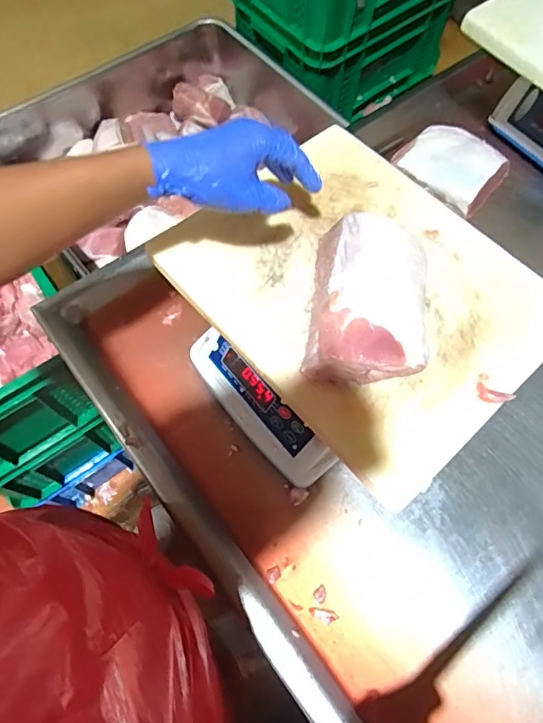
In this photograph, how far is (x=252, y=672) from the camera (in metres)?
1.232

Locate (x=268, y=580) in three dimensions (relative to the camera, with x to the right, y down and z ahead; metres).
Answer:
(-0.003, 0.257, 0.566)

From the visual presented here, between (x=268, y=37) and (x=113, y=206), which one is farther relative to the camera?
(x=268, y=37)

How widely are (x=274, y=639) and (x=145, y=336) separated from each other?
16.16 inches

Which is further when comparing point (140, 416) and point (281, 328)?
point (140, 416)

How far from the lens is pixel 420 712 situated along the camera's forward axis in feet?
1.706

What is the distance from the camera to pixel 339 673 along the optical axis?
0.528 meters

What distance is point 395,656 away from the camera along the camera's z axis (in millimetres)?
538

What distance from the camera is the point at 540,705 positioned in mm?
526

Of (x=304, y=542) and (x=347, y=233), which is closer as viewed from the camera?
(x=347, y=233)

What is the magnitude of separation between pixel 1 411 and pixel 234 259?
0.484m

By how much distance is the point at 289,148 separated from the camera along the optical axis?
425mm

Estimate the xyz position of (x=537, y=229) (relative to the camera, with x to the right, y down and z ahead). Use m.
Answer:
(0.441, -0.219, 0.798)

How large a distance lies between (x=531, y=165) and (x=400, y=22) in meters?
0.609

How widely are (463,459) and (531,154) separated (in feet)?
1.882

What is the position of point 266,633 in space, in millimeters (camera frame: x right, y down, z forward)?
(-5, 290, 514)

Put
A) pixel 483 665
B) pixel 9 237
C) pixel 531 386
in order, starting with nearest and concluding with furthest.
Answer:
pixel 9 237
pixel 483 665
pixel 531 386

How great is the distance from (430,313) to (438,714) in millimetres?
431

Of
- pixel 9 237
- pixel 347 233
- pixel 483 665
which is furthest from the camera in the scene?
pixel 483 665

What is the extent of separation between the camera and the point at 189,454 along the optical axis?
0.624m

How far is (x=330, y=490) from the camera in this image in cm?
60.4

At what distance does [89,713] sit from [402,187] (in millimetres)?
570

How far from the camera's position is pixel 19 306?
0.858 m
